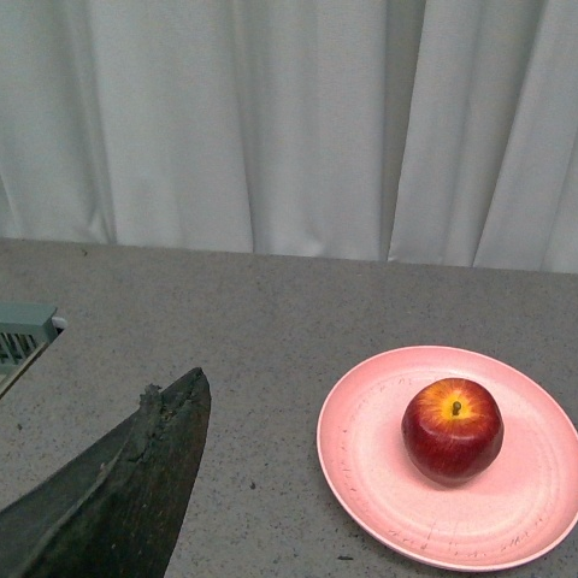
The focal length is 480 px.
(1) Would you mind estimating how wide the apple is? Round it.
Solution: 3 in.
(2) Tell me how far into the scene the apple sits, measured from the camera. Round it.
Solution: 14 in.
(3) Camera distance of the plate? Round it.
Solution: 15 in.
